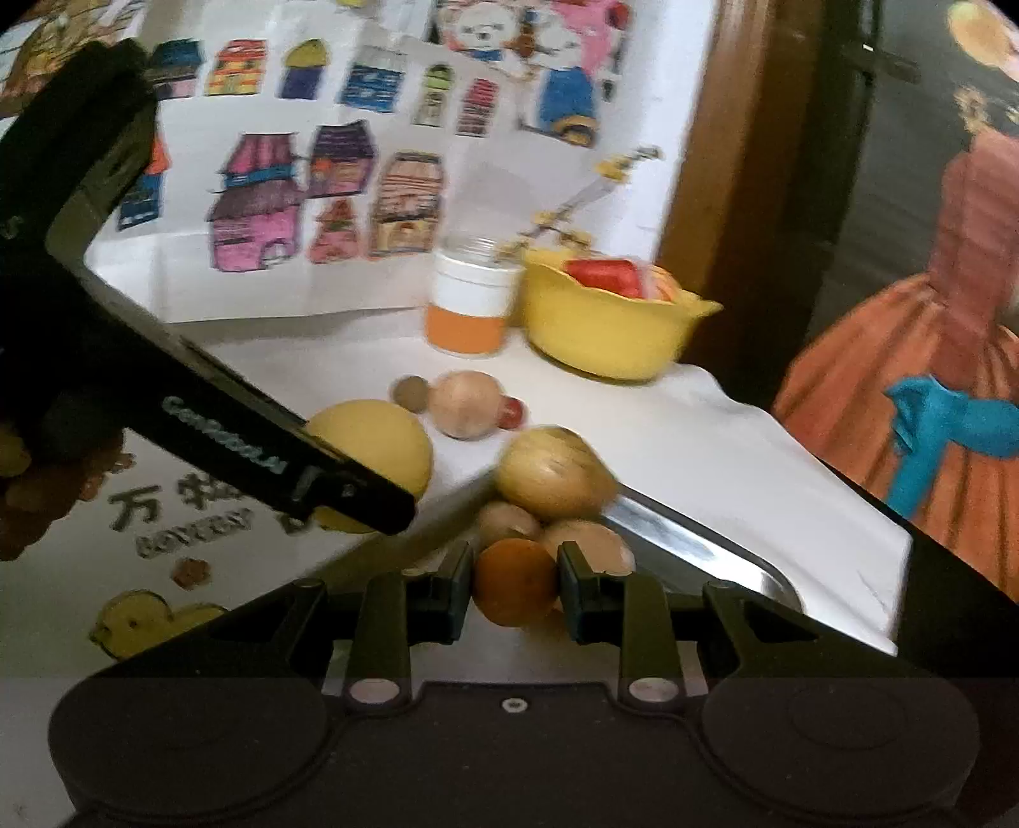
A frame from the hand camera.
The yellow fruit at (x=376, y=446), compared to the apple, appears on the left side in the image.
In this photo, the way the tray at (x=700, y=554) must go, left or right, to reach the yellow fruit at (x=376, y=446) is left.
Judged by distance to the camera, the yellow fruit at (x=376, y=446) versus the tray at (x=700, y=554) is closer.
